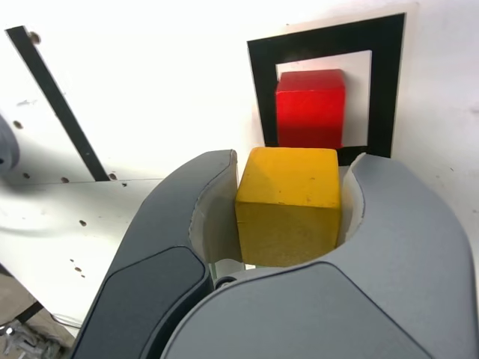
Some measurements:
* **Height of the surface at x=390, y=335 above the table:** 184 mm
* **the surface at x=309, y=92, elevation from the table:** 40 mm
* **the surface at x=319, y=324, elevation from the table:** 184 mm
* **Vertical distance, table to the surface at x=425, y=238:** 159 mm
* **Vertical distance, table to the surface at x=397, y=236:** 160 mm
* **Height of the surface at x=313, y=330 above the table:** 185 mm
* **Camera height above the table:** 212 mm
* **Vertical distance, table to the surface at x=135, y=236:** 164 mm
